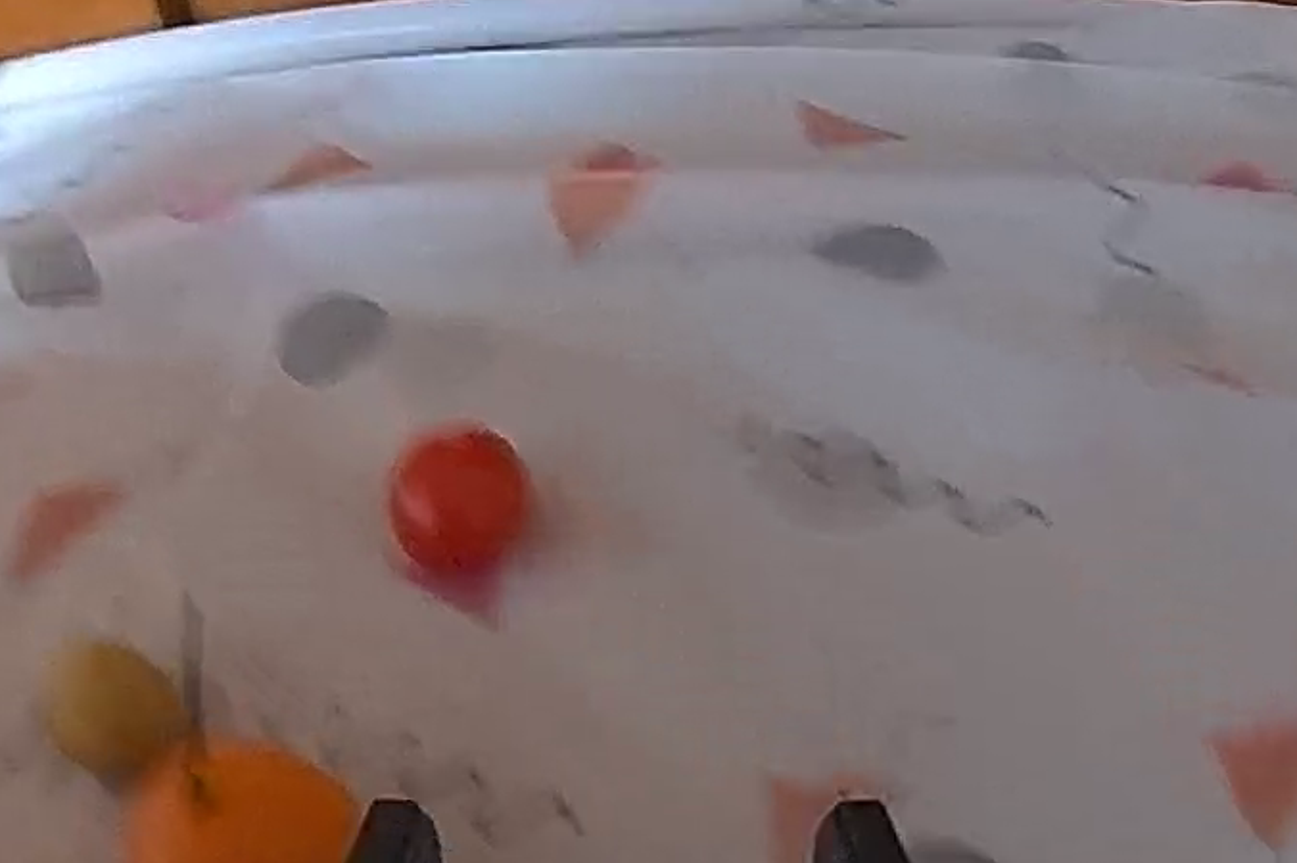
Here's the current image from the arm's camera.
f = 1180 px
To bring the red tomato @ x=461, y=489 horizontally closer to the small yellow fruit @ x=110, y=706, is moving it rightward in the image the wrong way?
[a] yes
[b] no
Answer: a
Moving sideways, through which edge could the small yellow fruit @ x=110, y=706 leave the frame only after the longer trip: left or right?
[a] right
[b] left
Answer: a
